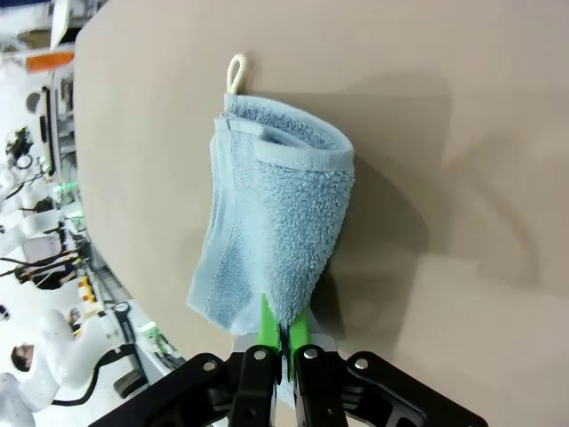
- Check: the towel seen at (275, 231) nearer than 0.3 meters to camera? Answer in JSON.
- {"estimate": true}
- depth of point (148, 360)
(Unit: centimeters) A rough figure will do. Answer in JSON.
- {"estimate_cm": 103}
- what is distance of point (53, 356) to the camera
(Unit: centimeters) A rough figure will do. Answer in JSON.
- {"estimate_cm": 64}
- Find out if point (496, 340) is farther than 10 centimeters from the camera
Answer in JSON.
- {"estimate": true}
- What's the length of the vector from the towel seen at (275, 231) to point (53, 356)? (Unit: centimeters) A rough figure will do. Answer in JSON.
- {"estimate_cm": 87}
